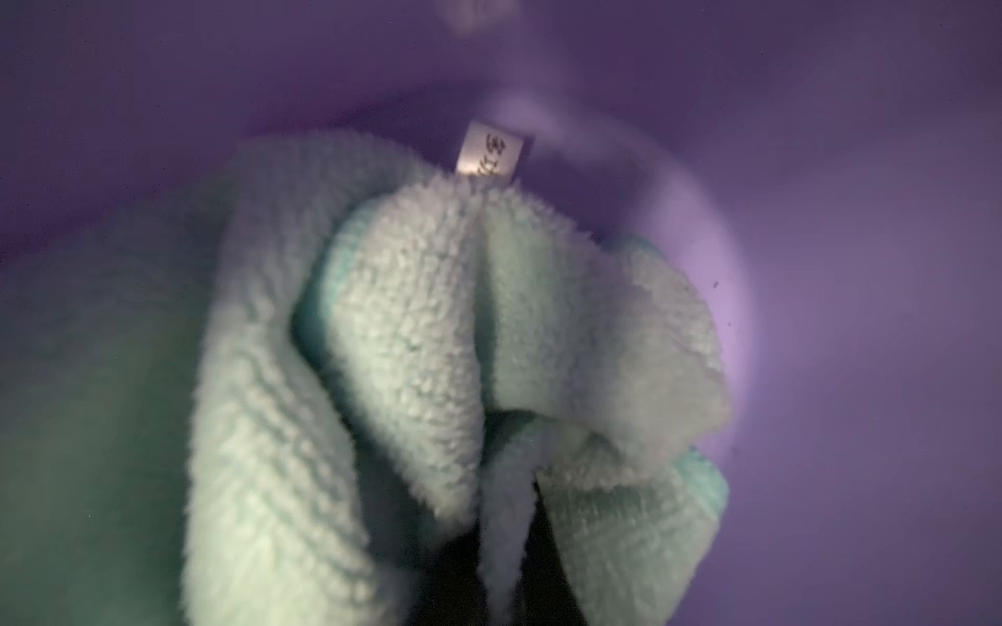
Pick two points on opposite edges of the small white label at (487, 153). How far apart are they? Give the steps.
True size: about 1.5 cm
Endpoints: (462, 145), (516, 163)
Size in pixels = sqrt((516 - 462)^2 + (163 - 145)^2) = 57 px
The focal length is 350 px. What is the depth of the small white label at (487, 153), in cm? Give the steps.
Distance = focal length * true size / size in pixels = 350 * 1.5 / 57 = 9.2 cm
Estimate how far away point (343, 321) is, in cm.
6.0
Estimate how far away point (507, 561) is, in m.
0.07
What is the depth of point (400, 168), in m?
0.07
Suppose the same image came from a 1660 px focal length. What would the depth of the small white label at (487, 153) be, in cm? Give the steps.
Distance = focal length * true size / size in pixels = 1660 * 1.5 / 57 = 43.7 cm
